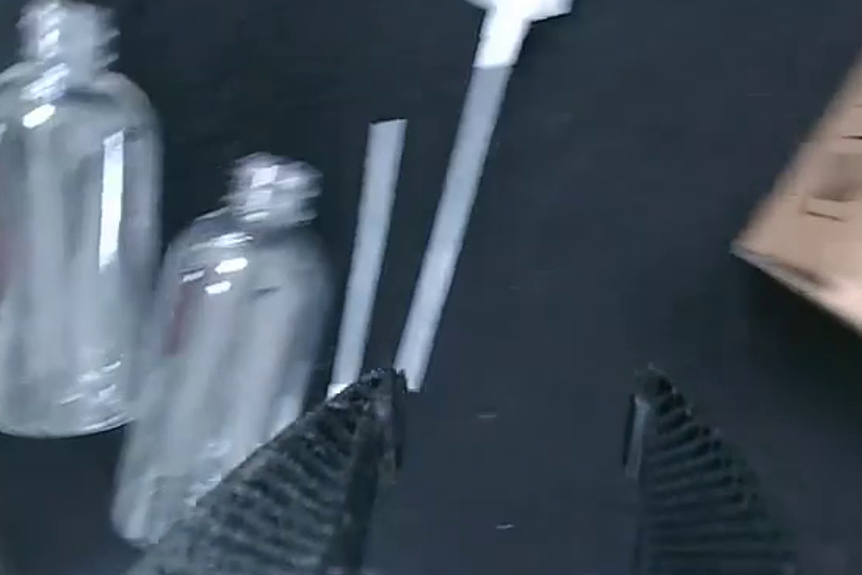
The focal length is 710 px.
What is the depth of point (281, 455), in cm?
10.6
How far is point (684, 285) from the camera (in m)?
0.210
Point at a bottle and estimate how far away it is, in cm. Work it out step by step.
Position in the image: (66, 137)
Edge pixels: (67, 2), (67, 434)
Span in the image = 434 − 2 = 432 px
Actual span ≈ 11.6 cm
Distance = focal length × actual span ÷ span in the image = 710 × 11.6 ÷ 432 = 19.1 cm
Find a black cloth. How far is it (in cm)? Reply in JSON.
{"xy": [278, 33], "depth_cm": 19.4}
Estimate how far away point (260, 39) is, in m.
0.195
